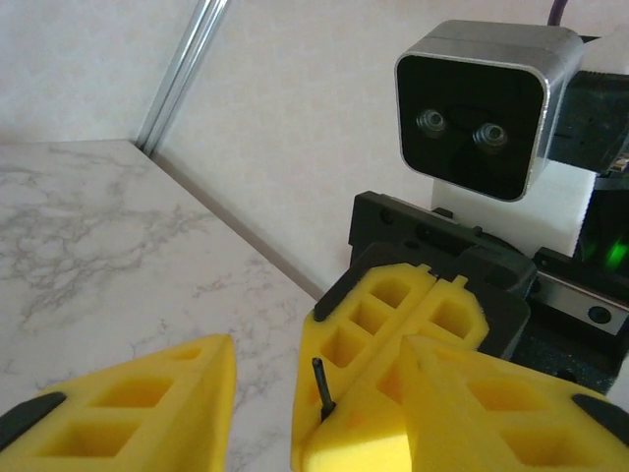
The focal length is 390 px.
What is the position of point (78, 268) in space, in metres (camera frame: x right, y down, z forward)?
(-0.273, 0.040, 0.443)

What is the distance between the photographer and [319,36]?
2.060 feet

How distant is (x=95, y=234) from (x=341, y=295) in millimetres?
482

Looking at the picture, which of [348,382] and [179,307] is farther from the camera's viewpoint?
[179,307]

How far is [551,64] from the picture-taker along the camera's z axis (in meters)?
0.09

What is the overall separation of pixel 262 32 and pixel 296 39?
2.51 inches

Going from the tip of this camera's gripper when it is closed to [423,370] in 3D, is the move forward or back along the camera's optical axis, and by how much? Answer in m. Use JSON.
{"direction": "back", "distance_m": 0.017}

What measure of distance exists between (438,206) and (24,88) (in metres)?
0.58

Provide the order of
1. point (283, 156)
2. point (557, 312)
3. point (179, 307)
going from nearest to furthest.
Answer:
point (557, 312) → point (179, 307) → point (283, 156)

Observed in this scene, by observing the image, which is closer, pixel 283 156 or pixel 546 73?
pixel 546 73

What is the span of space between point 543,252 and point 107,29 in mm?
630

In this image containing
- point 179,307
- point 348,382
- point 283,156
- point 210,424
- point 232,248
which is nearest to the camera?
point 210,424

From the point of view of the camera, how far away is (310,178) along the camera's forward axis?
699mm

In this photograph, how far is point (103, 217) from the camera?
0.53 m

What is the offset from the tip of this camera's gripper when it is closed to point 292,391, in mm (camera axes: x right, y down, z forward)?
(-28, 172, 396)

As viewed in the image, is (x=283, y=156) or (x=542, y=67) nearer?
(x=542, y=67)

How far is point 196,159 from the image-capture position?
770 mm

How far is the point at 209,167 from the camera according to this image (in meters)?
0.76

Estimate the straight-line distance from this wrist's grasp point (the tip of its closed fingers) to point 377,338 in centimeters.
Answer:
2.1

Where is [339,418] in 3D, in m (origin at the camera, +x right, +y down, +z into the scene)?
(0.006, 0.044, 0.093)

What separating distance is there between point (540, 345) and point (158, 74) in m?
0.74

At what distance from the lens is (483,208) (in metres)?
0.15

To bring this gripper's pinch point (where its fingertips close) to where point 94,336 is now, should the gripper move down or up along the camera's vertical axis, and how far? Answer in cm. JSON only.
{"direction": "down", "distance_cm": 7.5}

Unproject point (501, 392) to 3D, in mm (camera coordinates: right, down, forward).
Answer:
(35, 30, 71)

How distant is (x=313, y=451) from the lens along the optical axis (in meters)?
0.09

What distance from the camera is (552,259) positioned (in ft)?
0.43

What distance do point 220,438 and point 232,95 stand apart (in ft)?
2.31
